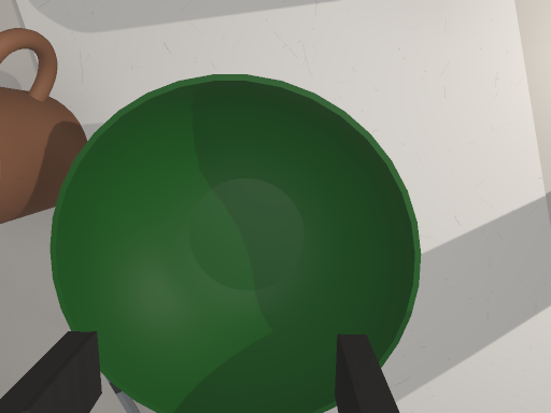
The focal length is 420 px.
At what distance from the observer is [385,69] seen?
10.34 inches

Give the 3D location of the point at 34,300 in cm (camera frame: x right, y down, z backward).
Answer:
(-17.4, 6.8, -30.2)

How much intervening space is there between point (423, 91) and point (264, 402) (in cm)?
21.4

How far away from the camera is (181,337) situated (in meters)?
0.271

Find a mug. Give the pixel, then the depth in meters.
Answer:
[33,133], 0.222 meters

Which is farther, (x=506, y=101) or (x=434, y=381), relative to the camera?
(x=434, y=381)

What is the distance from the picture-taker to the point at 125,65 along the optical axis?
0.268 metres

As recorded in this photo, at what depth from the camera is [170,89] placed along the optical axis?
201 mm

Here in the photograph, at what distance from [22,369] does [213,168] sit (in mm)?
213

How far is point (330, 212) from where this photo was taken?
0.880 feet

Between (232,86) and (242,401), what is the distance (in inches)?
7.10

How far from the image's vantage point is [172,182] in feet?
0.880

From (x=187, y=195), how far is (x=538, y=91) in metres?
0.234

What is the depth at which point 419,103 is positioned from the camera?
0.266 m

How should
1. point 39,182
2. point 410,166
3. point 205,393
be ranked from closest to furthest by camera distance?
point 39,182, point 205,393, point 410,166

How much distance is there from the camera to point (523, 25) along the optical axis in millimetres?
258

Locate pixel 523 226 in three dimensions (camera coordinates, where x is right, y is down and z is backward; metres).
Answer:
(0.164, 0.013, -0.277)

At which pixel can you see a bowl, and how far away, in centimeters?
(234, 246), 28.2 centimeters

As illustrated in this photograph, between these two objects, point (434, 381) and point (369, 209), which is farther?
point (434, 381)
